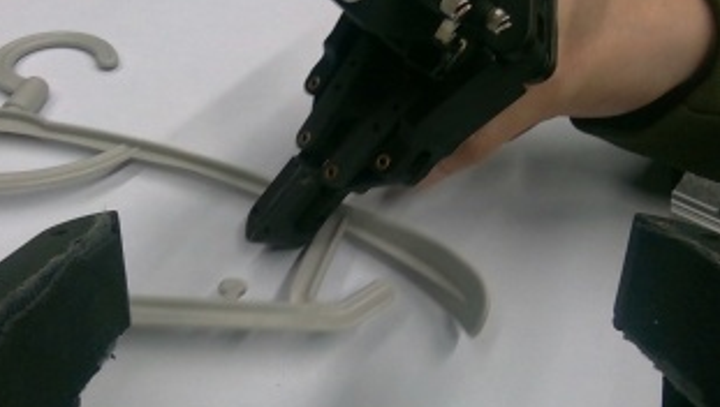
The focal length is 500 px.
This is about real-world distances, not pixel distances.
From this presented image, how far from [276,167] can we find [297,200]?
6.1 centimetres

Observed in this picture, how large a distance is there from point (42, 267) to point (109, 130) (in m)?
0.196

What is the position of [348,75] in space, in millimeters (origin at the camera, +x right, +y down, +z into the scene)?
(-5, -48, 186)

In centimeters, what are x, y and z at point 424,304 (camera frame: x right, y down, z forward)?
(2.7, 4.3, 21.7)

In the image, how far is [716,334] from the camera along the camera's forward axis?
74 mm

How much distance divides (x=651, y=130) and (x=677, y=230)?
0.170m

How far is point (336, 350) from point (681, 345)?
0.134m

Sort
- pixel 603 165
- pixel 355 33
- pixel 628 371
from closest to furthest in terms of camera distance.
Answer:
pixel 355 33 < pixel 628 371 < pixel 603 165

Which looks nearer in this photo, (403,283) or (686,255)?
(686,255)

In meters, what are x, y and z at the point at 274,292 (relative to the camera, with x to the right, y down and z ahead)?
(-0.036, 0.037, 0.205)

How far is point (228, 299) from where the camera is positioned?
193mm

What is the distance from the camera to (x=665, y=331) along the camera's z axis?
82 millimetres

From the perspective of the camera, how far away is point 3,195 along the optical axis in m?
0.209

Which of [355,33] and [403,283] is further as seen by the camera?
[403,283]

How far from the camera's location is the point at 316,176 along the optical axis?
0.193 m

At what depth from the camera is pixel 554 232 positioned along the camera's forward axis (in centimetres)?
26.1

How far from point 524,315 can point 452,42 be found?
0.411 ft

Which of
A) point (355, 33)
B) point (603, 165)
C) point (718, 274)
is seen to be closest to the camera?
point (718, 274)

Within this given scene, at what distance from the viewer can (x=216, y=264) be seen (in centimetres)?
20.8

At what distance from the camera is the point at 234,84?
28.9 centimetres

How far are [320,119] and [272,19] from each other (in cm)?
18.7

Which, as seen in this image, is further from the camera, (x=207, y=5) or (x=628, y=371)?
(x=207, y=5)

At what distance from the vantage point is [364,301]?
0.204 metres
